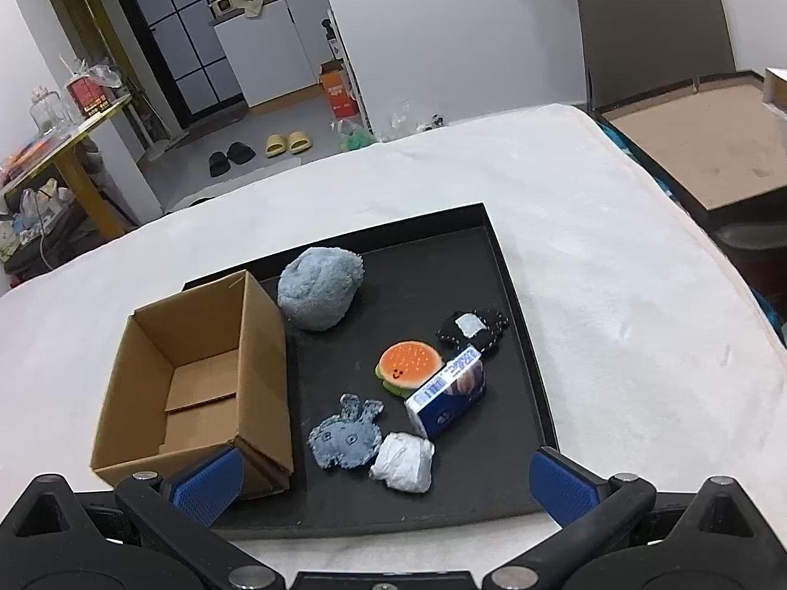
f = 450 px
Looking at this photo directly, which side of the picture is the black tray near (x=517, y=330) on, left or right?
A) left
B) right
Answer: B) right
Which half of the picture would contain the part of the black tray near (x=517, y=330), left or right, after a flip that keeps the left and right edges where they are?
A) right
B) left
Answer: A) right
